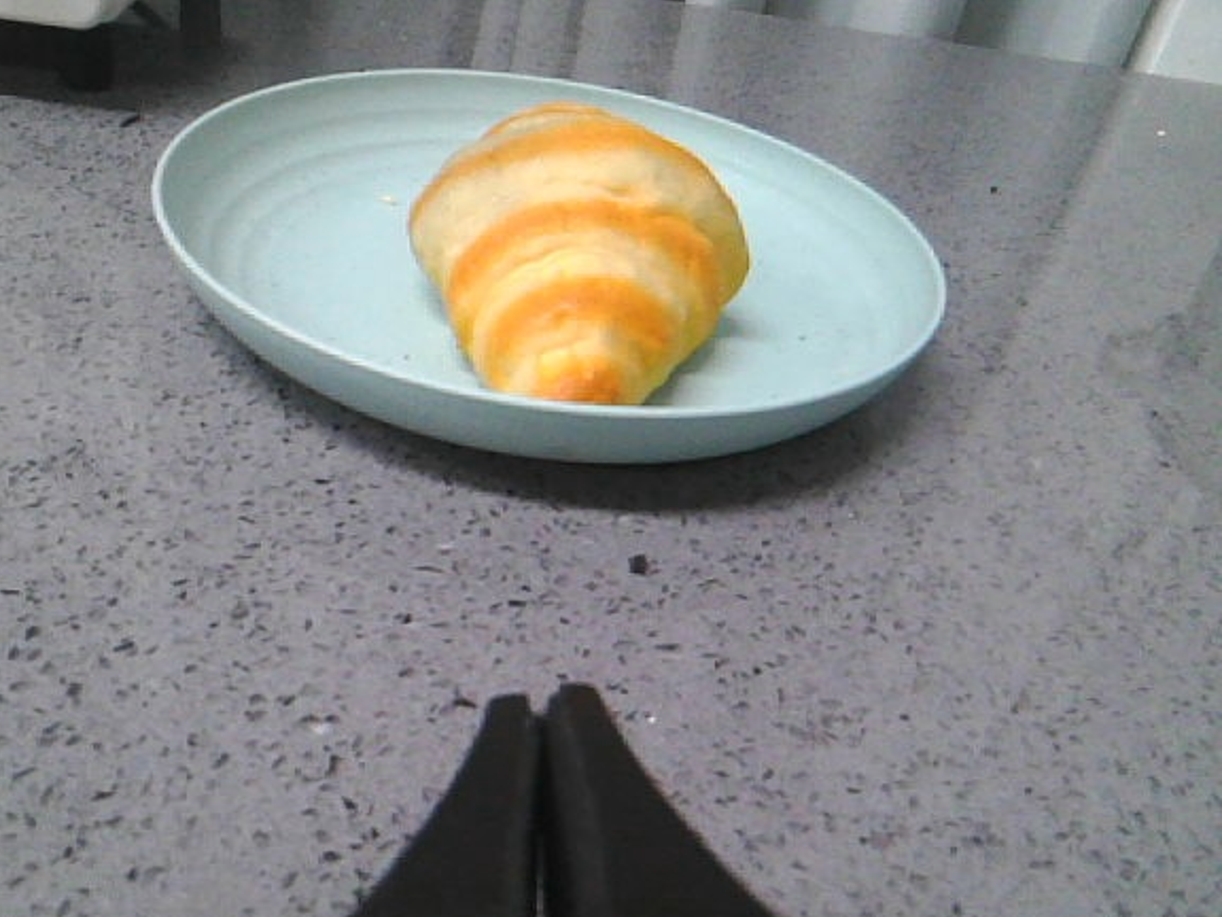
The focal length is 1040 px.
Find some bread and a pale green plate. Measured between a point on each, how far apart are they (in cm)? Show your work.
Bread: pixel (575, 253), depth ~ 23.0 cm
Pale green plate: pixel (291, 234), depth ~ 29.3 cm
Difference in the image plane ~ 8.1 cm
Depth difference = 29.3 - 23.0 = 6.3 cm
Straight-line distance = sqrt(difference in the image plane**2 + depth difference**2) = sqrt(8.1**2 + 6.3**2) = 10.3 cm
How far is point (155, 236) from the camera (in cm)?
29.0
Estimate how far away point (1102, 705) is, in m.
0.196
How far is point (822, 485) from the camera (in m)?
0.241
